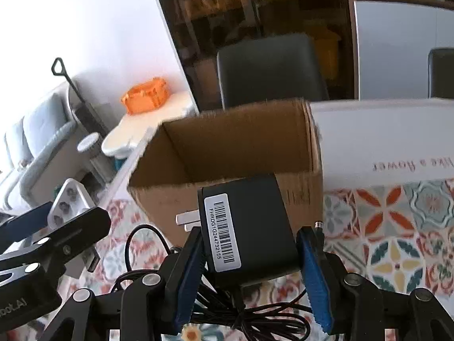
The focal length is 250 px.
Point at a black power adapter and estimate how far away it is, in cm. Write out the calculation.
Pixel: (248, 238)
Endpoints: (204, 241), (288, 222)
Apparent size = sqrt((288 - 204)^2 + (241 - 222)^2) = 86 px
Real size: about 3.8 cm
Depth = focal length * real size / apparent size = 250 * 3.8 / 86 = 11.0 cm
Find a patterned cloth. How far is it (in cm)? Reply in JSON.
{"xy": [432, 230], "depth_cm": 28.9}
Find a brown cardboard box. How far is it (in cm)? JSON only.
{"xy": [189, 154], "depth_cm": 41.4}
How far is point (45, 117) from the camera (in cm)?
154.2
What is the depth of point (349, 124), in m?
0.517
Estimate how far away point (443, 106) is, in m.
0.495
